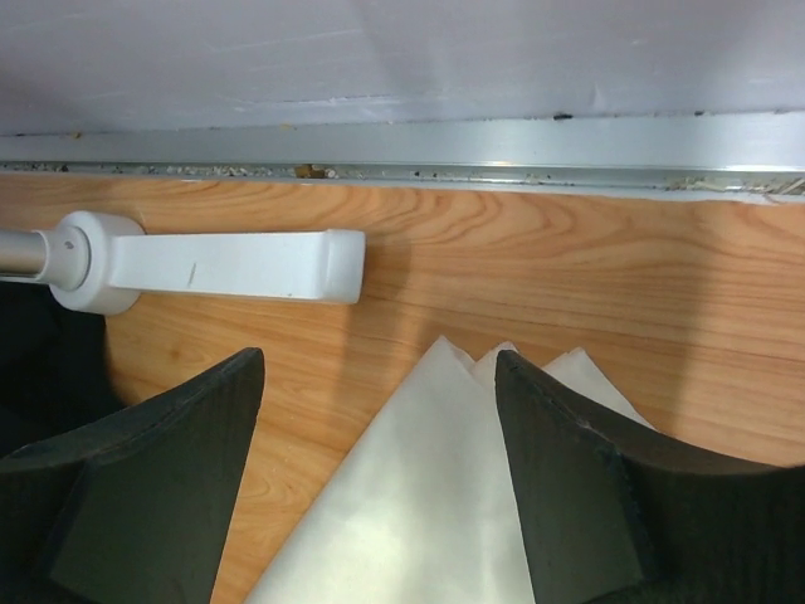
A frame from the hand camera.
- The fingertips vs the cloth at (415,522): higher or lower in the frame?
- In the frame, the fingertips appear higher than the cloth at (415,522).
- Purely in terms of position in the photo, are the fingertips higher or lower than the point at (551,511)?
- In the photo, the fingertips appear higher than the point at (551,511).
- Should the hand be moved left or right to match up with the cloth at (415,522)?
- It's right for the cloth at (415,522).
